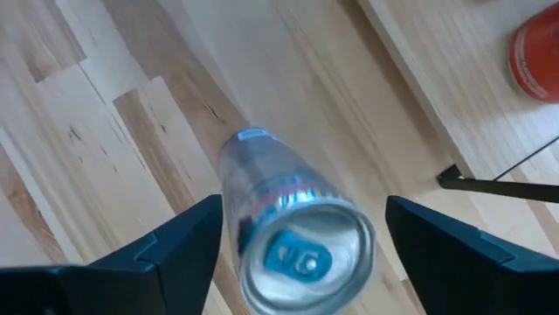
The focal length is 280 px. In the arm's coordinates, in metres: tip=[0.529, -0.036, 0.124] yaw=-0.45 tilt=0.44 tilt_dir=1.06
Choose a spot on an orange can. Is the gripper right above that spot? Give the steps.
Orange can: pixel (534, 44)
Where the gripper would land: (311, 206)
Error right in the picture ≈ 0.148 m
Error up in the picture ≈ 0.097 m
Picture right, in the arm's axes = (cos(yaw), sin(yaw)) = (cos(-0.45), sin(-0.45)) = (0.900, -0.435)
Picture up, in the arm's axes = (-sin(yaw), cos(yaw)) = (0.435, 0.900)
Move = error right × picture right + error up × picture up = 0.148 × (0.900, -0.435) + 0.097 × (0.435, 0.900) = (0.175, 0.023) m
Goal = tip + move = (0.529, -0.036) + (0.175, 0.023) = (0.704, -0.013) m
Length of the move = √(0.175² + 0.023²) = 0.177 m
Lined up (within 0.02 m)? 0.177 ≥ 0.02, so no
